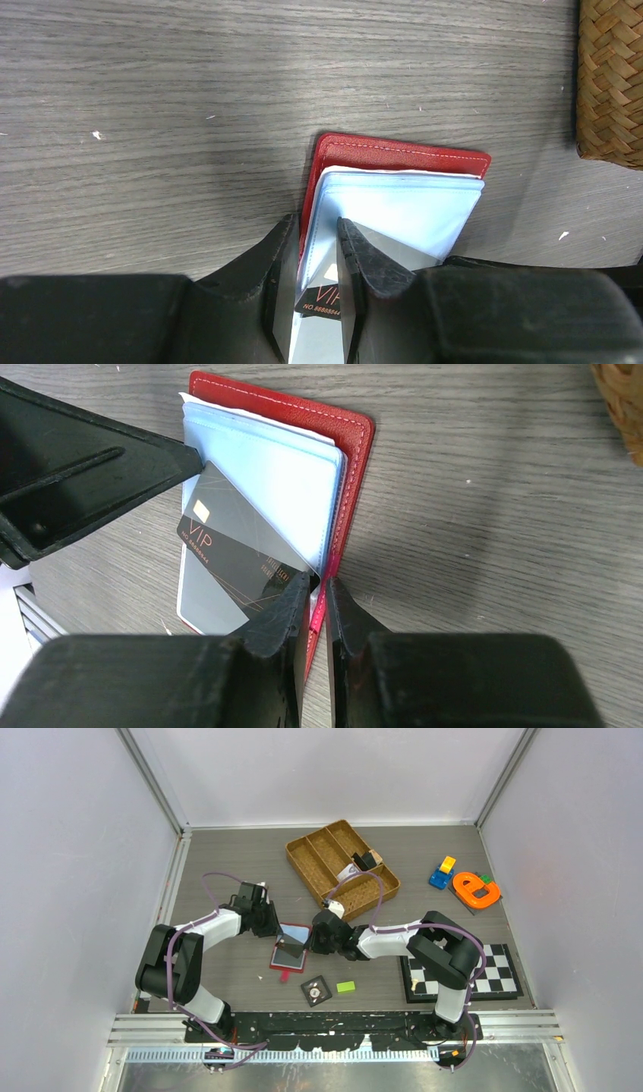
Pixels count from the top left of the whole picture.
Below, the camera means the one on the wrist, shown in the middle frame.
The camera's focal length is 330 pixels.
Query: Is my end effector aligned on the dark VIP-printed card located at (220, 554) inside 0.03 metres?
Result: no
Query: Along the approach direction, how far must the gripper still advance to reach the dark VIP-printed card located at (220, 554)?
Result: 1 inch
